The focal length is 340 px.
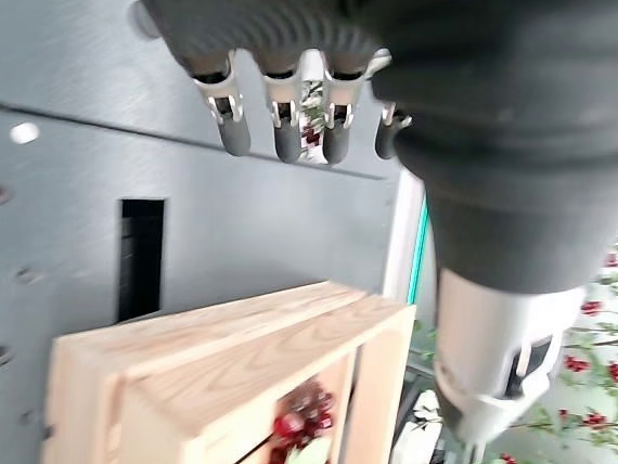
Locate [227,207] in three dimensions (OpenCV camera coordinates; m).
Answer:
(-0.081, -0.023, 0.340)

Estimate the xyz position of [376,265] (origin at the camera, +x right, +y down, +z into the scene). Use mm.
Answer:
(130, 64, 643)

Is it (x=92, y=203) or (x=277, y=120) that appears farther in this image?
(x=92, y=203)

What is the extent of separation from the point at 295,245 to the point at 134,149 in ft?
0.716

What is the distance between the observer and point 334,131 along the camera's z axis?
0.533 feet

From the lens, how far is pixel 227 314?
0.307 metres

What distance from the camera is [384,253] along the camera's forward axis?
666mm

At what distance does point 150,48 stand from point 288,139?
0.168 m

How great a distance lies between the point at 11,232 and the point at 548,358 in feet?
0.879

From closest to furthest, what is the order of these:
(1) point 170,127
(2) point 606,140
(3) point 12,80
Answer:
(2) point 606,140
(3) point 12,80
(1) point 170,127

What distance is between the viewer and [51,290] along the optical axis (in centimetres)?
22.7

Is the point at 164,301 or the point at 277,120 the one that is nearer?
the point at 277,120

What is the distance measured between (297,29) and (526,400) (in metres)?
0.091

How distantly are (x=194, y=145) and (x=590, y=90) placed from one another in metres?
0.301

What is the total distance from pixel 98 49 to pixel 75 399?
227mm

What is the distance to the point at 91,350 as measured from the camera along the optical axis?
214mm

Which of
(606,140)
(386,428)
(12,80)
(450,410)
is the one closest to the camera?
(606,140)

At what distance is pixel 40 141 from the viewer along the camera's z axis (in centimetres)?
21.8

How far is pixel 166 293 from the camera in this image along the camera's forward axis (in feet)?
0.964

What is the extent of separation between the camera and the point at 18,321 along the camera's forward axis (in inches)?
8.41

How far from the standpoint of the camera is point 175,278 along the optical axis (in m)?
0.300

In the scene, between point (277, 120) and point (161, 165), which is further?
point (161, 165)

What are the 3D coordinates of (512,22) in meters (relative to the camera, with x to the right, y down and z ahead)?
(0.025, -0.025, 0.043)
